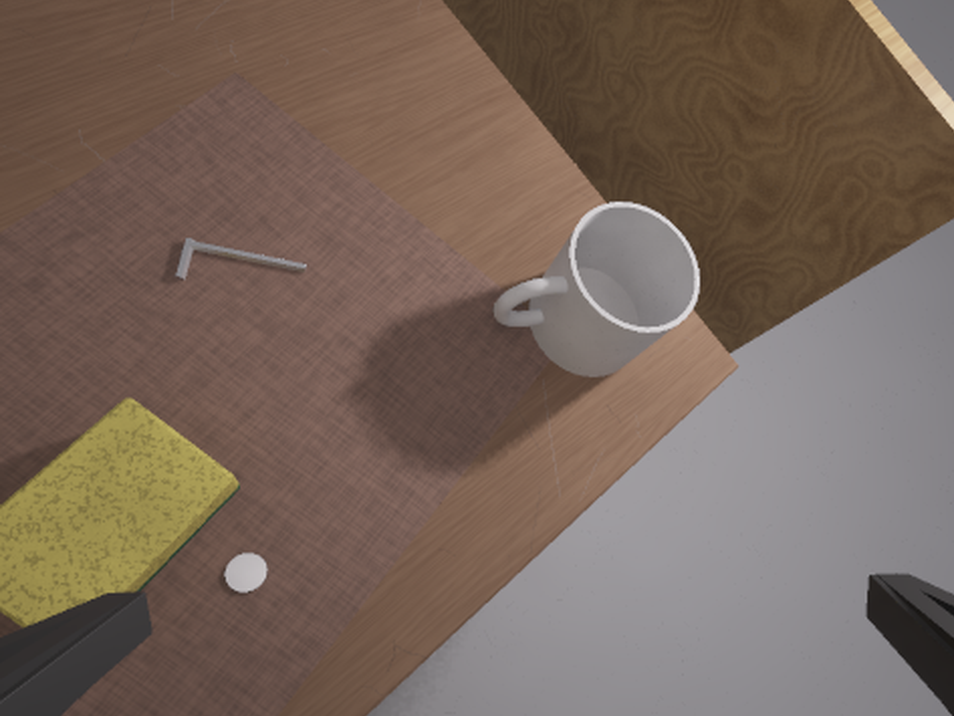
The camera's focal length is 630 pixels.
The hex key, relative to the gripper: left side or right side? left
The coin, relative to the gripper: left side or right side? left
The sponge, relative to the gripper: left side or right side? left
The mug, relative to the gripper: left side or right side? right
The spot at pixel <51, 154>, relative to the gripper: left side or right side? left
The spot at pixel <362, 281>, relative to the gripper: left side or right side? left
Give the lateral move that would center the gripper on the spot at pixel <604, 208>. 3.2 centimeters to the right
